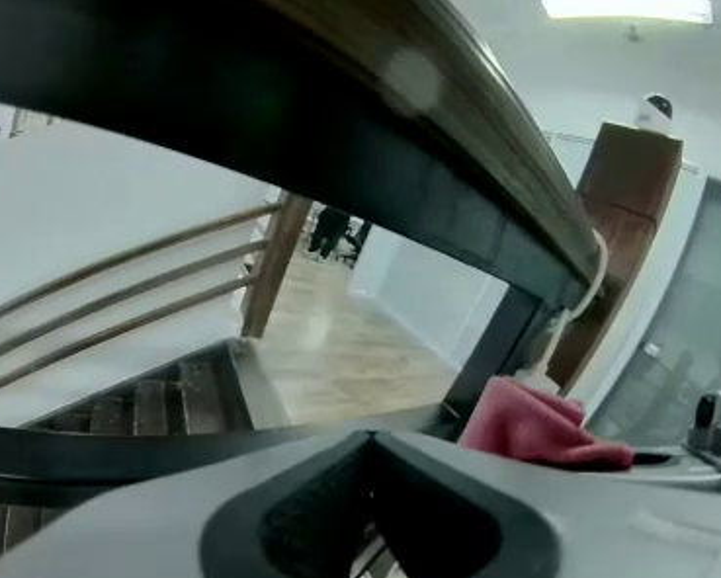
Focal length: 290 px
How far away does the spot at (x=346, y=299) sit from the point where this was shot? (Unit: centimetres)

About 287 centimeters

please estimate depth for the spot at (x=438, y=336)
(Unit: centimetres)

About 263 centimeters

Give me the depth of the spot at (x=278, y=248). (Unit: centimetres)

About 142 centimeters

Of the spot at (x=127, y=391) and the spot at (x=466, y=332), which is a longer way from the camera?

The spot at (x=466, y=332)

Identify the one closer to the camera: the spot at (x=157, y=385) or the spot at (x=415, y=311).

The spot at (x=157, y=385)

